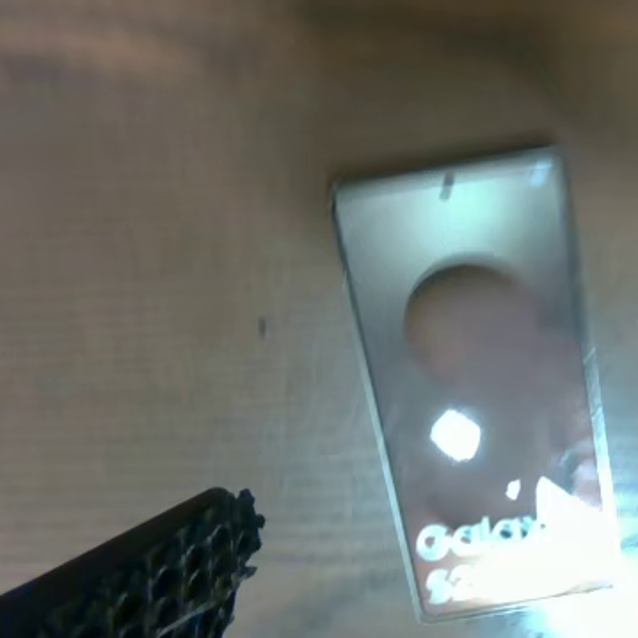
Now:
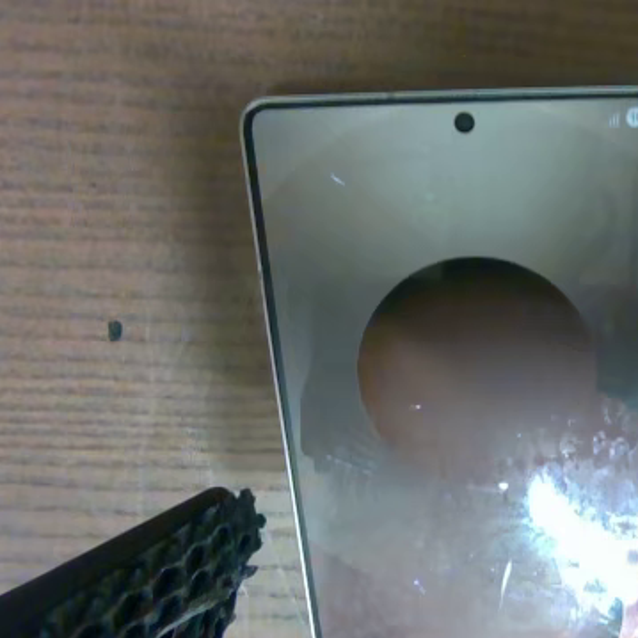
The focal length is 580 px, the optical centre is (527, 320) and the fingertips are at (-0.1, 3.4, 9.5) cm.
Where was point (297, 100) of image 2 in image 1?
[359, 182]
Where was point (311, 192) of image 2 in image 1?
[371, 234]
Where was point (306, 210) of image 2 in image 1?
[369, 244]
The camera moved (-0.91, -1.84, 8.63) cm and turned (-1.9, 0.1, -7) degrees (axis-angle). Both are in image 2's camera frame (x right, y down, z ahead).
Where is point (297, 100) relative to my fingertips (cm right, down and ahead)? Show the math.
Same point in image 1: (359, 182)
Lens distortion: small
Without the rotation = (359, 182) rotated by (1.9, -0.1, 7) degrees = (376, 142)
Shift in x = 376 - 297 = 79 px
Pixels from centre = 376 - 527 = -151 px
Depth = (focal length * move right - pixels from centre * move ahead) / shift = (580 * (-0.91) - (-151) * 8.63) / 79 = (-527.8 - (-1303.13)) / 79 = 775.33 / 79 = 9.8 cm
Right of the camera = (x - centre x) * depth / focal length = (297 - 527) * 9.8 / 580 = -3.9 cm
Down from the camera = (y - centre y) * depth / focal length = (100 - 320) * 9.8 / 580 = -3.7 cm
Offset = (right, down, depth) - fingertips = (-3.9, -3.7, 9.8) - (-0.1, 3.4, 9.5) = (-3.8, -7.1, 0.3) cm
Between the fingers? no
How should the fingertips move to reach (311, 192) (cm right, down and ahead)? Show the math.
Same point in image 1: (371, 234)
Lens distortion: small
Without the rotation = (371, 234) rotated by (1.9, -0.1, 7) degrees = (382, 196)
Shift in x = 382 - 311 = 71 px
Pixels from centre = 382 - 527 = -145 px
Depth = (focal length * move right - pixels from centre * move ahead) / shift = (580 * (-0.91) - (-145) * 8.63) / 71 = (-527.8 - (-1251.35)) / 71 = 723.55 / 71 = 10.2 cm
Right of the camera = (x - centre x) * depth / focal length = (311 - 527) * 10.2 / 580 = -3.8 cm
Down from the camera = (y - centre y) * depth / focal length = (192 - 320) * 10.2 / 580 = -2.3 cm
Offset = (right, down, depth) - fingertips = (-3.8, -2.3, 10.2) - (-0.1, 3.4, 9.5) = (-3.7, -5.7, 0.7) cm
Between the fingers? no
